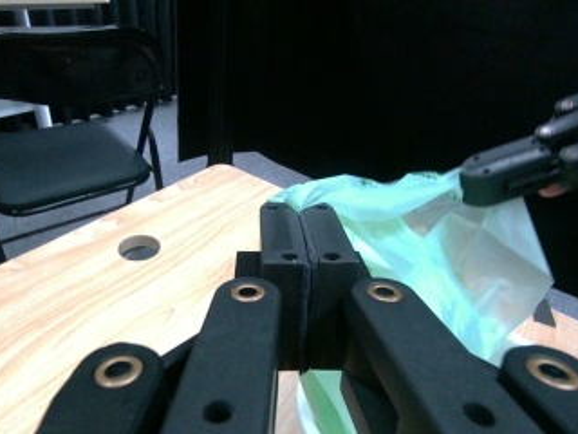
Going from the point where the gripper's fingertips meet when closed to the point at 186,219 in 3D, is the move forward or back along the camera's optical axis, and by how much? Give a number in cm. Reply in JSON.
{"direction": "forward", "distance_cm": 41.5}

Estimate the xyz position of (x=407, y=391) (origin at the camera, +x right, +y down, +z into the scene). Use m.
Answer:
(0.015, 0.023, 0.052)

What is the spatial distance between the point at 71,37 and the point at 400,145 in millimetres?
996

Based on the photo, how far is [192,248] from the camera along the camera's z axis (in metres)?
0.481

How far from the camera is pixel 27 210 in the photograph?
80.8 centimetres

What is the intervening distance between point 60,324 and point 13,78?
0.564 m

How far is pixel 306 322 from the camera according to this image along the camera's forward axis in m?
0.083

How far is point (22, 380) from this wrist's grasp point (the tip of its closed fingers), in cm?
32.3

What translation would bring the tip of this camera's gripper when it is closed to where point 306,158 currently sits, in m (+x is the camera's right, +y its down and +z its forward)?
(0.065, -0.240, 1.454)

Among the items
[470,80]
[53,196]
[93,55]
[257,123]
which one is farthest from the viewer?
[257,123]

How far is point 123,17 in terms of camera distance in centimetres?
198.3

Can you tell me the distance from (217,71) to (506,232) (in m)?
1.307

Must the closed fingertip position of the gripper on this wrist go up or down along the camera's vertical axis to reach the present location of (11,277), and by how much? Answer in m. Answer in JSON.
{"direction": "down", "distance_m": 0.058}

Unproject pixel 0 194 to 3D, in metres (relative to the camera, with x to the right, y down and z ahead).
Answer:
(-0.627, -0.049, 0.800)

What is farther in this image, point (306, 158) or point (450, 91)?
point (306, 158)

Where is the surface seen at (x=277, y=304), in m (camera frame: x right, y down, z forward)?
(-0.002, 0.015, 0.069)

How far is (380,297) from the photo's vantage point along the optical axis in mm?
72

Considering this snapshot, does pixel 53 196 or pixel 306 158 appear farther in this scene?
pixel 306 158

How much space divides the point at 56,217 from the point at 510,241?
1526mm

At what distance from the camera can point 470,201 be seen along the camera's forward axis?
0.217m

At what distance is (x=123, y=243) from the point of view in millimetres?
471

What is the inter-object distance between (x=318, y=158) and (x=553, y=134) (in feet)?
4.381

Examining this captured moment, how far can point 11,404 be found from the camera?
29.2cm

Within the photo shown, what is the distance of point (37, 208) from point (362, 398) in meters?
0.941

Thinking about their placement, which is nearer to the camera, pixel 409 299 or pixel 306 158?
pixel 409 299

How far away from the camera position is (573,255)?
3.840ft

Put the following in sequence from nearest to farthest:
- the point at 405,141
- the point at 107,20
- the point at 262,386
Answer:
the point at 262,386 → the point at 405,141 → the point at 107,20
